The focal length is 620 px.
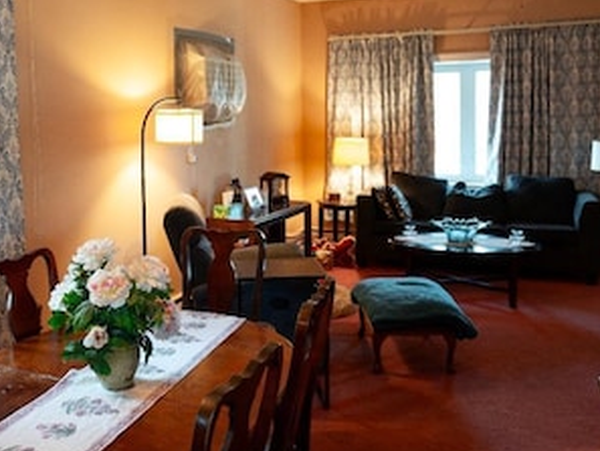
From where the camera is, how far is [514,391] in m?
3.56

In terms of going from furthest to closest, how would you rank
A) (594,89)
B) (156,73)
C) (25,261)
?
(594,89), (156,73), (25,261)

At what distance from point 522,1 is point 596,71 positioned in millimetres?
984

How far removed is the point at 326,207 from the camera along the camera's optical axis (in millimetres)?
6893

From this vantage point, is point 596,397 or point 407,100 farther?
point 407,100

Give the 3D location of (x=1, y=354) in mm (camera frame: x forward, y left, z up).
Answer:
(2027, 1006, -431)

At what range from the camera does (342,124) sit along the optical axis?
6.98 metres

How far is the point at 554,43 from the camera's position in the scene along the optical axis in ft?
20.2

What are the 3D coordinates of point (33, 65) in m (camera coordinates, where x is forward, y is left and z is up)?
(3.14, 1.44, 0.86)

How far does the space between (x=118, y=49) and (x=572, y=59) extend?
4.45 metres

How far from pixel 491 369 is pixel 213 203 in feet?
8.31

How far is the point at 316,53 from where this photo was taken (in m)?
7.03

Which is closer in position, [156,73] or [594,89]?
[156,73]

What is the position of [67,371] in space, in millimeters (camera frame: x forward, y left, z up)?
(1903, 725, -447)

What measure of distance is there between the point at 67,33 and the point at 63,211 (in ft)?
3.38

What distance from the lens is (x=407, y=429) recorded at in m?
3.11

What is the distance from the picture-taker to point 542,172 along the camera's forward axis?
638 centimetres

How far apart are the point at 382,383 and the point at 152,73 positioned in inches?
98.5

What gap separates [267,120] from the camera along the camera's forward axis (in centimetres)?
628

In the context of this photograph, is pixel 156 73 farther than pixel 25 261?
Yes

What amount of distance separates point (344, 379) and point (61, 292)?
224 cm

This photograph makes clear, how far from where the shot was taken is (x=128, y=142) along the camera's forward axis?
13.1 ft

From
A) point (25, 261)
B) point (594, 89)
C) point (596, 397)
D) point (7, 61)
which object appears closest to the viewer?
point (25, 261)
